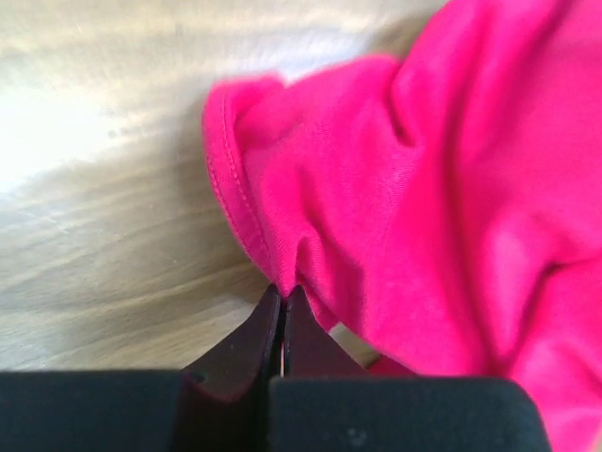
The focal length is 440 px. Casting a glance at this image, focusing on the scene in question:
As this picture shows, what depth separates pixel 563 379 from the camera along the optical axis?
16.0 centimetres

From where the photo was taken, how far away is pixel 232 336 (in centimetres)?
9.9

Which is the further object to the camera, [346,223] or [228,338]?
[346,223]

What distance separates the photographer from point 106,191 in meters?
0.164

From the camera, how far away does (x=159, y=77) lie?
0.166 meters

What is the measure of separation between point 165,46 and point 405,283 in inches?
4.93

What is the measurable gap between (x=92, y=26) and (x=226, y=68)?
0.048m

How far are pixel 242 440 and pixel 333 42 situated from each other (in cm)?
17.3

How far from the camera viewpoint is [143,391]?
0.106 feet

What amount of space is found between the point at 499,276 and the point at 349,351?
0.263 ft

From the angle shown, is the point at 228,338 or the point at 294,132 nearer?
the point at 228,338

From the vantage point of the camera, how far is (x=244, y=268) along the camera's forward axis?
185 millimetres

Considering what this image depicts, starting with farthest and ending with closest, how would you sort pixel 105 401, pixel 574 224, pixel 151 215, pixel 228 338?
pixel 151 215 > pixel 574 224 > pixel 228 338 > pixel 105 401

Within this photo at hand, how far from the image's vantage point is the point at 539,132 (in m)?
0.151

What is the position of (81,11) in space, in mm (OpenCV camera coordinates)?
(-77, -75, 155)

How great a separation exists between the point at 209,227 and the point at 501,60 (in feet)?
0.428

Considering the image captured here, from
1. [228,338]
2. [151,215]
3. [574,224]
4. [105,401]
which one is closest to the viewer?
[105,401]

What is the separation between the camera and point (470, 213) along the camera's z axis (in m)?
0.159

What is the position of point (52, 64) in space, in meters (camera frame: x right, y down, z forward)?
(-0.086, -0.056, 0.154)

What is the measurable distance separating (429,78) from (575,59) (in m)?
0.050

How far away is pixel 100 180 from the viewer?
163 mm

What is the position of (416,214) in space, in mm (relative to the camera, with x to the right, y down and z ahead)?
(44, -4, 168)
